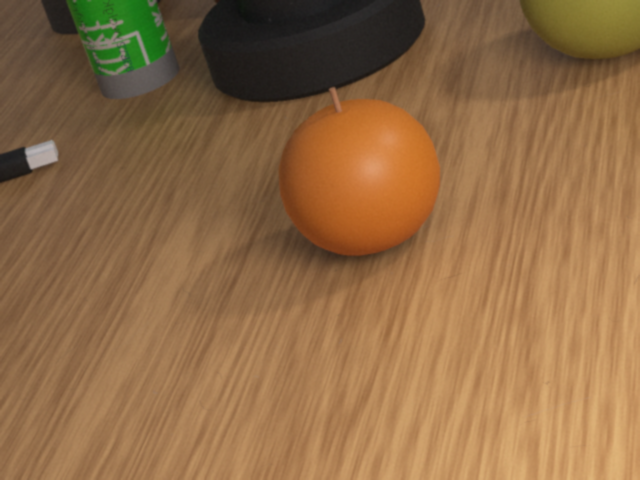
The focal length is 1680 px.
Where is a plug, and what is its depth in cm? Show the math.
Location: (26, 160)
Opposite edges: (23, 147), (30, 172)
Span in pixels = sqrt((30 - 23)^2 + (172 - 147)^2) = 26 px
Physical span: about 1.4 cm
Depth = focal length * physical span / span in pixels = 1680 * 1.4 / 26 = 90.5 cm
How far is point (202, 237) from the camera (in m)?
0.762
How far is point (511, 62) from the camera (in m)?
0.836
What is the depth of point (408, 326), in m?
0.643
